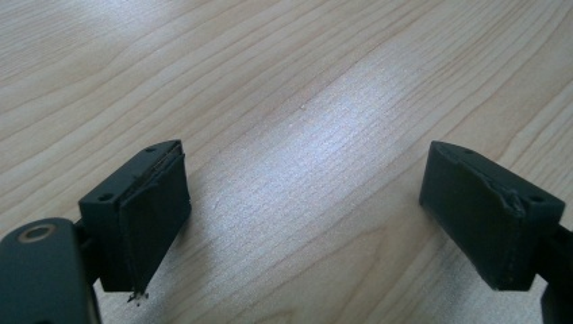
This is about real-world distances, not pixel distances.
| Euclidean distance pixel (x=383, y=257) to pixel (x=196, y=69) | 0.104 m |
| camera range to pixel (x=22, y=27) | 0.134 m |
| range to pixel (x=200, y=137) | 0.112 m |
